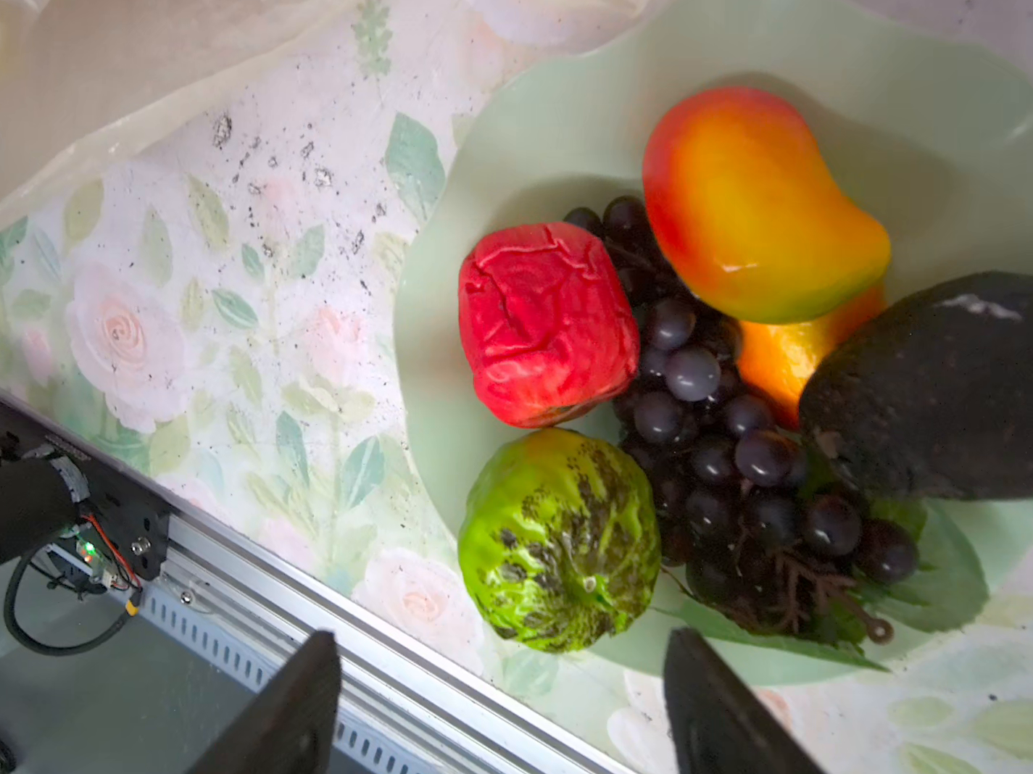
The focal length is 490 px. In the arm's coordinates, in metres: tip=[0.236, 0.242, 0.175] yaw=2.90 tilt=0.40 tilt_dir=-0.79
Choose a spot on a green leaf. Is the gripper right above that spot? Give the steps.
Green leaf: at (935, 580)
Spot straight below the gripper: (563, 504)
Offset right in the image ~ 0.111 m
Offset up in the image ~ -0.023 m
Image right, in the arm's axes = (cos(yaw), sin(yaw)) = (cos(2.90), sin(2.90)) = (-0.971, 0.239)
Image up, in the arm's axes = (-sin(yaw), cos(yaw)) = (-0.239, -0.971)
Move = offset right * image right + offset up * image up = 0.111 * (-0.971, 0.239) + (-0.023) * (-0.239, -0.971) = (-0.102, 0.049) m
Target = tip + move = (0.236, 0.242) + (-0.102, 0.049) = (0.134, 0.291) m
Length of the move = sqrt((-0.102)**2 + 0.049**2) = 0.113 m
Lined up (within 0.02 m)? 0.113 >= 0.02, so no
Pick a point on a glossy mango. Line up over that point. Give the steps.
Glossy mango: at (754, 212)
Spot straight below the gripper: (563, 504)
Offset right in the image ~ 0.046 m
Offset up in the image ~ 0.080 m
Image right, in the arm's axes = (cos(yaw), sin(yaw)) = (cos(2.90), sin(2.90)) = (-0.971, 0.239)
Image up, in the arm's axes = (-sin(yaw), cos(yaw)) = (-0.239, -0.971)
Move = offset right * image right + offset up * image up = 0.046 * (-0.971, 0.239) + 0.080 * (-0.239, -0.971) = (-0.064, -0.067) m
Target = tip + move = (0.236, 0.242) + (-0.064, -0.067) = (0.172, 0.175) m
Length of the move = sqrt((-0.064)**2 + (-0.067)**2) = 0.093 m
Lined up before the move (within 0.02 m)? 0.093 >= 0.02, so no
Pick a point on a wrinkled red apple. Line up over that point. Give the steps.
Wrinkled red apple: at (547, 325)
Spot straight below the gripper: (563, 504)
Offset right in the image ~ -0.011 m
Offset up in the image ~ 0.049 m
Image right, in the arm's axes = (cos(yaw), sin(yaw)) = (cos(2.90), sin(2.90)) = (-0.971, 0.239)
Image up, in the arm's axes = (-sin(yaw), cos(yaw)) = (-0.239, -0.971)
Move = offset right * image right + offset up * image up = -0.011 * (-0.971, 0.239) + 0.049 * (-0.239, -0.971) = (-0.001, -0.050) m
Target = tip + move = (0.236, 0.242) + (-0.001, -0.050) = (0.235, 0.192) m
Length of the move = sqrt((-0.001)**2 + (-0.050)**2) = 0.050 m
Lined up before the move (within 0.02 m)? 0.050 >= 0.02, so no
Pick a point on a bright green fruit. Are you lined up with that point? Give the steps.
Bright green fruit: at (558, 543)
Spot straight below the gripper: (563, 504)
Offset right in the image ~ -0.001 m
Offset up in the image ~ -0.010 m
Image right, in the arm's axes = (cos(yaw), sin(yaw)) = (cos(2.90), sin(2.90)) = (-0.971, 0.239)
Image up, in the arm's axes = (-sin(yaw), cos(yaw)) = (-0.239, -0.971)
Move = offset right * image right + offset up * image up = -0.001 * (-0.971, 0.239) + (-0.010) * (-0.239, -0.971) = (0.003, 0.009) m
Target = tip + move = (0.236, 0.242) + (0.003, 0.009) = (0.239, 0.251) m
Length of the move = sqrt(0.003**2 + 0.009**2) = 0.009 m
Lined up (within 0.02 m)? 0.009 < 0.02, so yes
